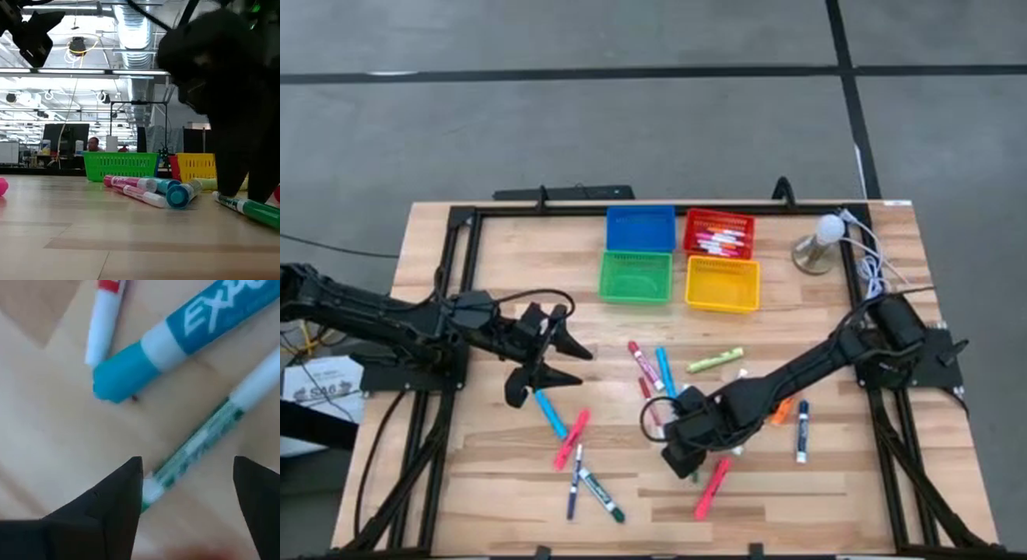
Q1. Up or down from the gripper's aim in the wrist cam: how far to the green marker at (x=222, y=431)?
A1. 1.6 centimeters up

Q2. Where's the green marker at (x=222, y=431) relative to the claw, left or right?
A2. right

